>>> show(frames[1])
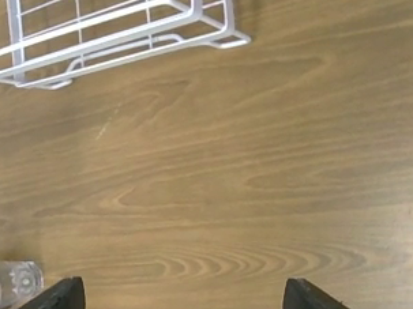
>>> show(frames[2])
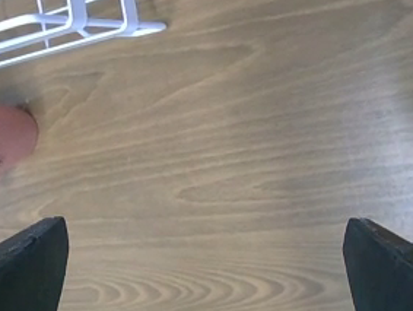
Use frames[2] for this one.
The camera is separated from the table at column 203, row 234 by 44 cm.
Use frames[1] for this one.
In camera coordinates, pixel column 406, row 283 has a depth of 42 cm.
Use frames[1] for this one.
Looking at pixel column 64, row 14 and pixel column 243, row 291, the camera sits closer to pixel column 243, row 291.
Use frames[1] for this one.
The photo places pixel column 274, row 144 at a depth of 49 cm.
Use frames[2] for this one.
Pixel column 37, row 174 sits 51 cm from the camera.
